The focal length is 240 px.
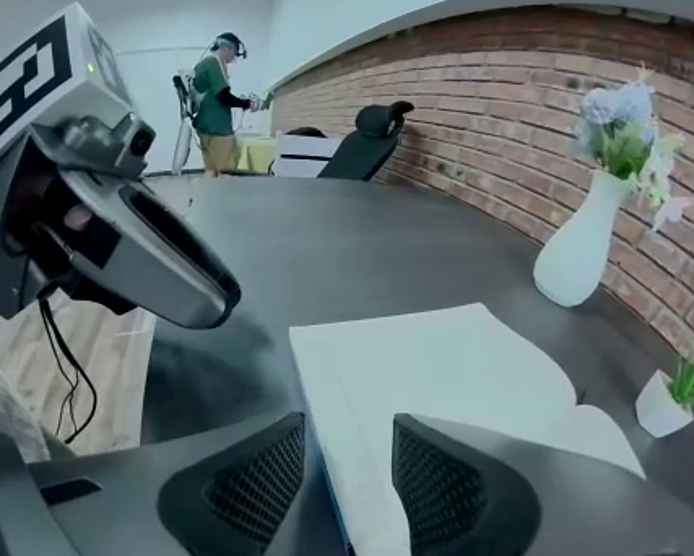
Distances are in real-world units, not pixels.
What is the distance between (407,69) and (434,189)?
0.609 m

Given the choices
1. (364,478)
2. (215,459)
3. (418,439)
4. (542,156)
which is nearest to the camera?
(215,459)

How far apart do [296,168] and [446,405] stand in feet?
4.543

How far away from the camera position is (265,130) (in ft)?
10.866

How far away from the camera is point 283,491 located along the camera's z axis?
8.0cm

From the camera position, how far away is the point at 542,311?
29.2 centimetres

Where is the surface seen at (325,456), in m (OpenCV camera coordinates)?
(-0.012, 0.101, 0.120)

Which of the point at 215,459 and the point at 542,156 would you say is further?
the point at 542,156

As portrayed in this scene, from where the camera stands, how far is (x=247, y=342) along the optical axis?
7.35 inches

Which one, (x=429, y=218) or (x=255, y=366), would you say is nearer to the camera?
(x=255, y=366)

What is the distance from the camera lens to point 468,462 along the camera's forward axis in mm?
58

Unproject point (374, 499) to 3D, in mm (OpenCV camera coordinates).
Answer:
(15, 116, 100)

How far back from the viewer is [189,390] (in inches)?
5.51

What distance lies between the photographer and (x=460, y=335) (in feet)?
0.724

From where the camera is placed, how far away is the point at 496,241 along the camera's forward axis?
1.671 feet

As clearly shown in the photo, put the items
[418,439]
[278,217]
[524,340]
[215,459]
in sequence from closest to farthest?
[215,459], [418,439], [524,340], [278,217]

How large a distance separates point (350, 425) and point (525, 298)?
0.322m

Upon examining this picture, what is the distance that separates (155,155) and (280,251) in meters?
4.624

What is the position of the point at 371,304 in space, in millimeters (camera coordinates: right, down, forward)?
(25, 27, 250)

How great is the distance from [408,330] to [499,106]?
0.829 m

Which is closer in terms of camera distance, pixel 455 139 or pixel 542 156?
pixel 542 156

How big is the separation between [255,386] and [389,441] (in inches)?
3.77

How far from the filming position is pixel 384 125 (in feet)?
2.768
